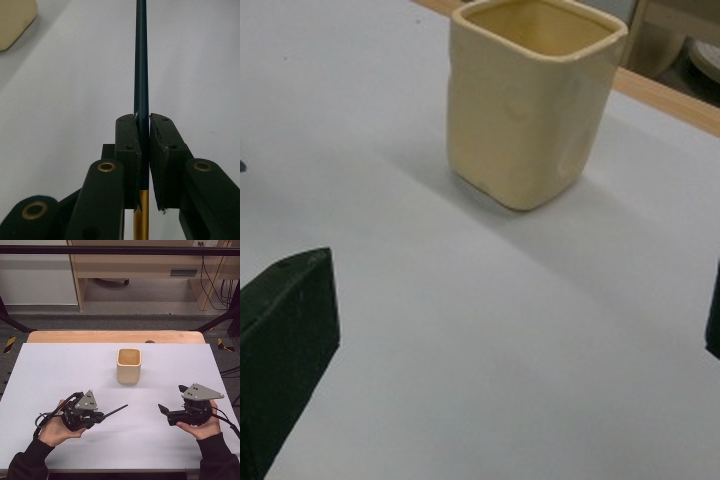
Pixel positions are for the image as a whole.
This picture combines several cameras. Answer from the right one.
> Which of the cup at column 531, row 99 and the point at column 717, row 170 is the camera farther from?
point at column 717, row 170
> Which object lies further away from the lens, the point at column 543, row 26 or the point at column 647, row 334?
point at column 543, row 26
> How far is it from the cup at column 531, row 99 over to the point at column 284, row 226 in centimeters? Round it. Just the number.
17
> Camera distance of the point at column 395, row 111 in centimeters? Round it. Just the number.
37
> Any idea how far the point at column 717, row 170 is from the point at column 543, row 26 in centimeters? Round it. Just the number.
18
